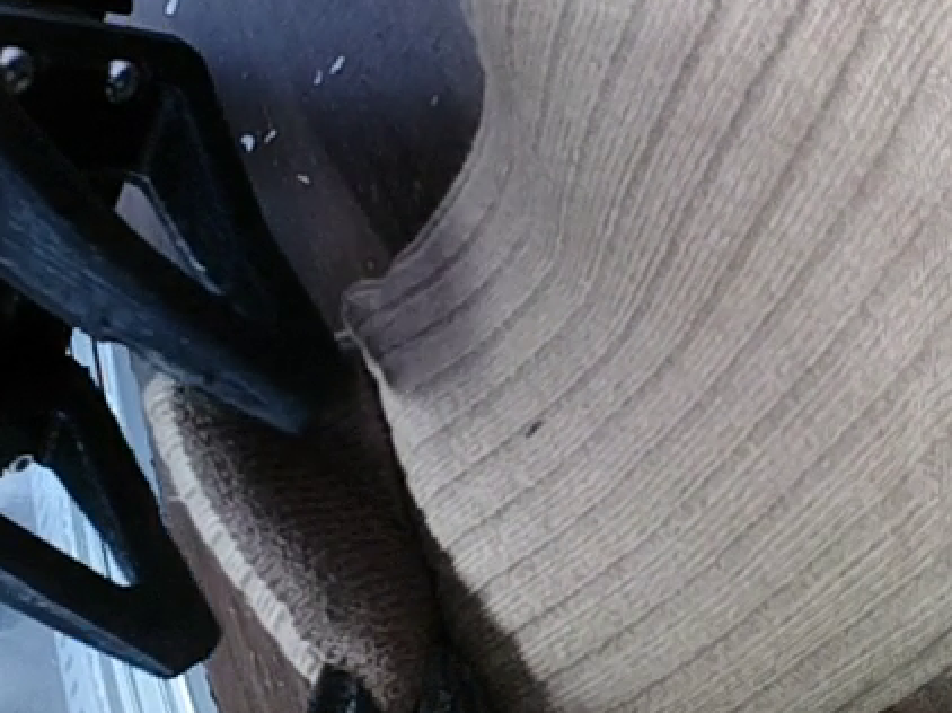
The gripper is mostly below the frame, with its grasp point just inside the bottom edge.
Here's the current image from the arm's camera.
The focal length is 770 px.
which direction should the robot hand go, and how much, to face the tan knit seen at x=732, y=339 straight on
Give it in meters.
The move is 0.032 m right and 0.054 m up.

